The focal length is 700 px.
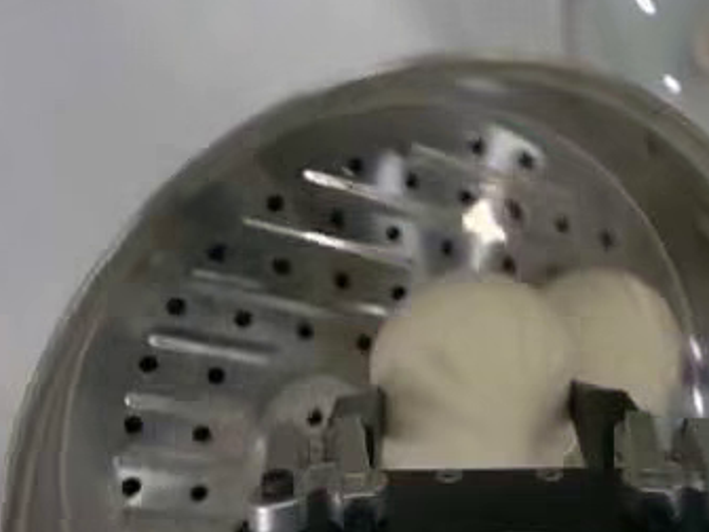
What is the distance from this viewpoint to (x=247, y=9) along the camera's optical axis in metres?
0.412

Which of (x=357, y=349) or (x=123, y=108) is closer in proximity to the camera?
(x=357, y=349)

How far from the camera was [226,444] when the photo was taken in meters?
0.280

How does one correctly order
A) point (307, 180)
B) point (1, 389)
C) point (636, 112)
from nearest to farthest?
point (636, 112), point (307, 180), point (1, 389)

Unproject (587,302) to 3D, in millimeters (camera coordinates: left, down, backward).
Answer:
(-98, 16, -283)

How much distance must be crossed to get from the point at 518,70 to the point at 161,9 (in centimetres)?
25.6

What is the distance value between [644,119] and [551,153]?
0.057 metres

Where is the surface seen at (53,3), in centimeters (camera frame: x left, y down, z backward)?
(15.8, -14.1, -39.0)

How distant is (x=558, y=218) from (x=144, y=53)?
0.816 ft

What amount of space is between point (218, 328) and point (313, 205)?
0.059 metres

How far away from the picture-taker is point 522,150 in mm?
290

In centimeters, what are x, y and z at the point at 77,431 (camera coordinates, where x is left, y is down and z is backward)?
(9.3, 5.6, -25.3)

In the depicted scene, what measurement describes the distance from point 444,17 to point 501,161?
0.611ft

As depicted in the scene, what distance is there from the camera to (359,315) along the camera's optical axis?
0.287m

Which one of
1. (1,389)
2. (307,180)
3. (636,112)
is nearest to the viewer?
(636,112)

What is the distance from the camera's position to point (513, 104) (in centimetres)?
27.3

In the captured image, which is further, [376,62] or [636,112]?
[376,62]

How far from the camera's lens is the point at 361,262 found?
0.285m

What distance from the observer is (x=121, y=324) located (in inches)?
10.17

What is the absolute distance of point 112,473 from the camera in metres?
0.267

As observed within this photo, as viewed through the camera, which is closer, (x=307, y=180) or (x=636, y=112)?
(x=636, y=112)

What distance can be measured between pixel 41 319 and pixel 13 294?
0.062ft

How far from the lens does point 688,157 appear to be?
24.6 cm
